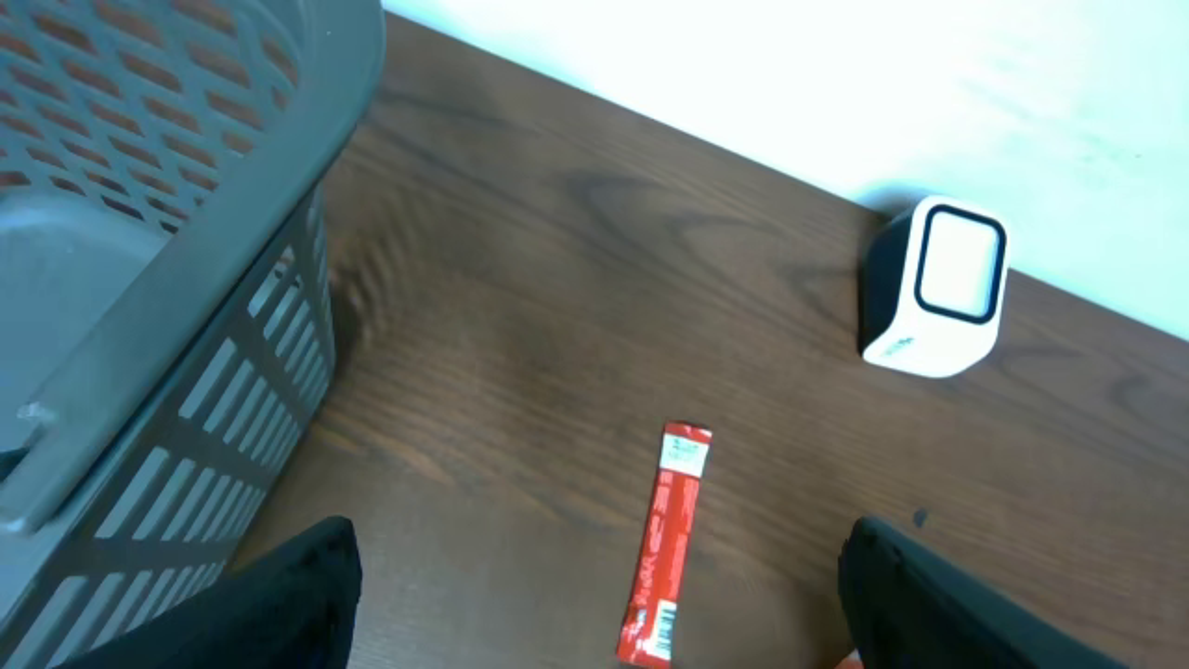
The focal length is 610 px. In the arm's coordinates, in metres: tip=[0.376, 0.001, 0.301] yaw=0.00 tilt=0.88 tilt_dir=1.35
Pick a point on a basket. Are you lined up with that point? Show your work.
Basket: at (182, 103)
Going straight down, the gripper lands at: (470, 578)
Gap right in the image ≈ -0.144 m
Gap up in the image ≈ 0.178 m
Image right, in the arm's axes = (cos(yaw), sin(yaw)) = (cos(0.00), sin(0.00)) = (1.000, 0.000)
Image up, in the arm's axes = (-sin(yaw), cos(yaw)) = (0.000, 1.000)
Move = gap right × image right + gap up × image up = -0.144 × (1.000, 0.000) + 0.178 × (0.000, 1.000) = (-0.144, 0.178) m
Goal = tip + move = (0.376, 0.001) + (-0.144, 0.178) = (0.232, 0.179) m
Length of the move = √((-0.144)² + 0.178²) = 0.229 m
Lined up (within 0.02 m)? 0.229 ≥ 0.02, so no
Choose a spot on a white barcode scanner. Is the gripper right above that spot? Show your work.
White barcode scanner: at (935, 262)
Going straight down, the gripper lands at: (470, 578)
Gap right in the image ≈ 0.321 m
Gap up in the image ≈ 0.223 m
Image right, in the arm's axes = (cos(yaw), sin(yaw)) = (cos(0.00), sin(0.00)) = (1.000, 0.000)
Image up, in the arm's axes = (-sin(yaw), cos(yaw)) = (0.000, 1.000)
Move = gap right × image right + gap up × image up = 0.321 × (1.000, 0.000) + 0.223 × (0.000, 1.000) = (0.321, 0.223) m
Goal = tip + move = (0.376, 0.001) + (0.321, 0.223) = (0.697, 0.224) m
Length of the move = √(0.321² + 0.223²) = 0.391 m
Lined up (within 0.02 m)? 0.391 ≥ 0.02, so no
